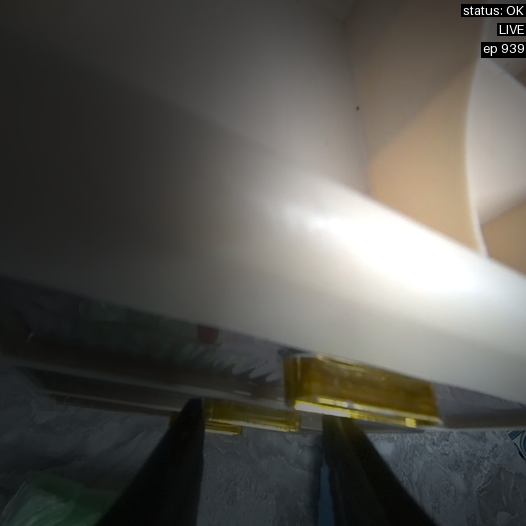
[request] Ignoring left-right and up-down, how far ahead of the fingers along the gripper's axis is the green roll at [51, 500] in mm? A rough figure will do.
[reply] 24 millimetres
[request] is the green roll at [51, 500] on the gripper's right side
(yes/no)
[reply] no
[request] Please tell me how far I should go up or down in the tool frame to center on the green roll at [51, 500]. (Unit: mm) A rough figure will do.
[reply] 102 millimetres down
